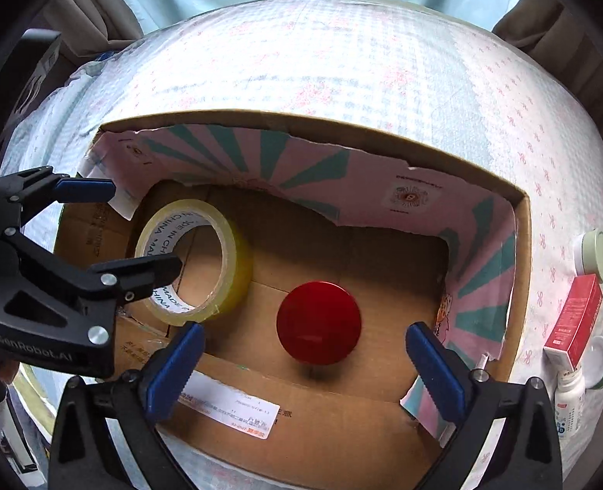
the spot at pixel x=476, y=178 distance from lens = 8.6 centimetres
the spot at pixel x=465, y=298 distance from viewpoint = 11.7 centimetres
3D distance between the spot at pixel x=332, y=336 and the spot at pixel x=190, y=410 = 9.3 centimetres
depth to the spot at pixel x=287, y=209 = 18.7 centimetres
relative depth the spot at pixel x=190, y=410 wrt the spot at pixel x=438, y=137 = -8.8 centimetres
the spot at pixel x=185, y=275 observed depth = 19.2 centimetres
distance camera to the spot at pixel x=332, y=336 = 12.8 centimetres
